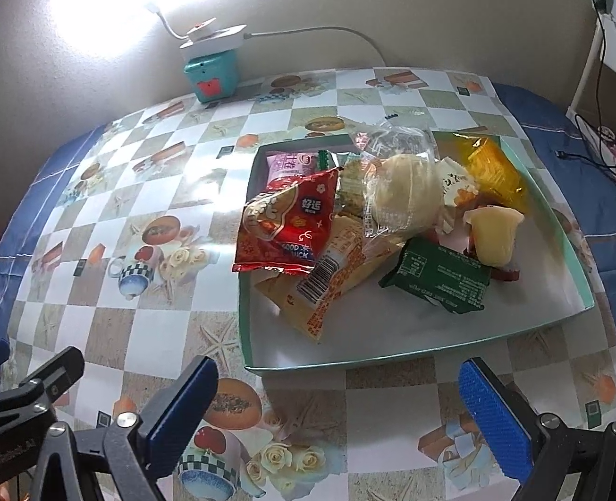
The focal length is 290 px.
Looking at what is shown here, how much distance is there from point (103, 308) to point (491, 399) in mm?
335

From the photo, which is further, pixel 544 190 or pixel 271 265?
pixel 544 190

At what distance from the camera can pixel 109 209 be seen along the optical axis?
13.42 inches

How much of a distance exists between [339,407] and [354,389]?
0.017 m

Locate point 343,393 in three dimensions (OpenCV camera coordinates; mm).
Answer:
(24, 101, 186)

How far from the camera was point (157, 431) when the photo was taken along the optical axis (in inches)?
2.46

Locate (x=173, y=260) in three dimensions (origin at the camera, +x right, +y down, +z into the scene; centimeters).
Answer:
(-13.5, 0.8, 27.1)

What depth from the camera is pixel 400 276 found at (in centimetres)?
20.3

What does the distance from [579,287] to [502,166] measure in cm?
13.5

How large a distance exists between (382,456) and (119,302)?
11.00 inches

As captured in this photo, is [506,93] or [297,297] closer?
[297,297]

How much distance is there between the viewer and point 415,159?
0.178 meters

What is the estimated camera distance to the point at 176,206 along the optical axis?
315 mm

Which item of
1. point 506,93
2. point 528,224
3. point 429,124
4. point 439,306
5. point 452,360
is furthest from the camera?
point 506,93

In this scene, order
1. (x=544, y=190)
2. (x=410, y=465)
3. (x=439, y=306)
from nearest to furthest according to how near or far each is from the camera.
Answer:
(x=410, y=465) → (x=439, y=306) → (x=544, y=190)

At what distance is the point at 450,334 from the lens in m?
0.195

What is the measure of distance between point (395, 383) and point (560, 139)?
480mm

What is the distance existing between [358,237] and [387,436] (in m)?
0.142

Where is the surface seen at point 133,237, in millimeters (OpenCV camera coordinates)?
(-208, -20, 301)

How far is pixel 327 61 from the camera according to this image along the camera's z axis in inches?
18.08

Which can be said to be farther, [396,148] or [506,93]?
[506,93]

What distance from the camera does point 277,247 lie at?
186 mm

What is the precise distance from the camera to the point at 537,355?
0.172 meters
